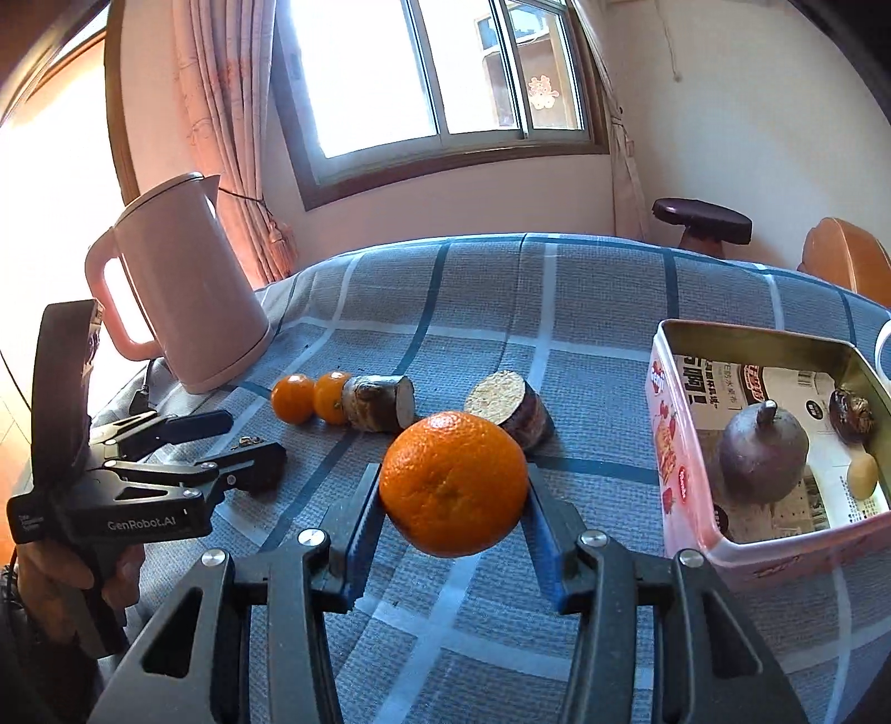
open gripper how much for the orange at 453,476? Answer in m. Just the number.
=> 0.043
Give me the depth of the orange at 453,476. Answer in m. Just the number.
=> 0.091
